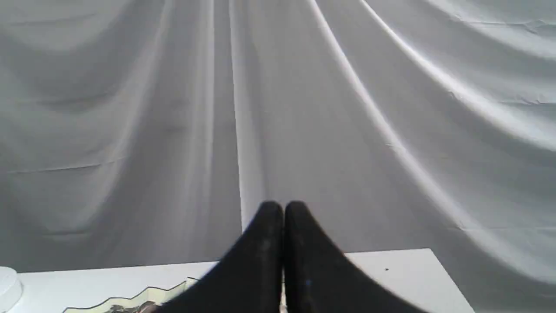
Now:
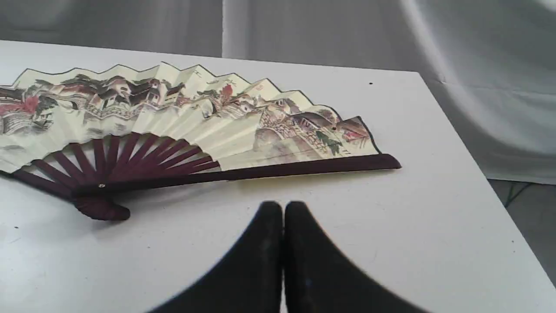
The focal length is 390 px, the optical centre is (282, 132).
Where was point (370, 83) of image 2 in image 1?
[386, 269]
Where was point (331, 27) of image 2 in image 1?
[341, 191]
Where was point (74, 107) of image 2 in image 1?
out of view
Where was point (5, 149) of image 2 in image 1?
out of view
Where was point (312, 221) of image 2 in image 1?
on the gripper
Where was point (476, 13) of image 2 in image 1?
[473, 161]
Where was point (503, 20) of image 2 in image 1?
[501, 163]
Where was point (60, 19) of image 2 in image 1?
[92, 221]
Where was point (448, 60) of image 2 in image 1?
[461, 206]
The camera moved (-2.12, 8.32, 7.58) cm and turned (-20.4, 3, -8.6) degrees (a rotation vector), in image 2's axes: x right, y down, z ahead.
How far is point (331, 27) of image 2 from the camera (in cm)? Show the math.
In image 1: (341, 191)
Lens distortion: small
Corrected for the turn = (341, 191) rotated by (20.4, -3, 8.6) degrees = (321, 58)
Shift in y = 58 - 27 = 31 px
Pixels from centre = 58 - 132 = -74 px
Depth = (focal length * move down - pixels from centre * move ahead) / shift = (390 * 8.32 - (-74) * 7.58) / 31 = (3244.8 - (-560.92)) / 31 = 3805.72 / 31 = 122.8 cm
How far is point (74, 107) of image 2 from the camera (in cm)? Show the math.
In image 1: out of view, so can't triangulate
Estimated depth ≈ 50.8 cm
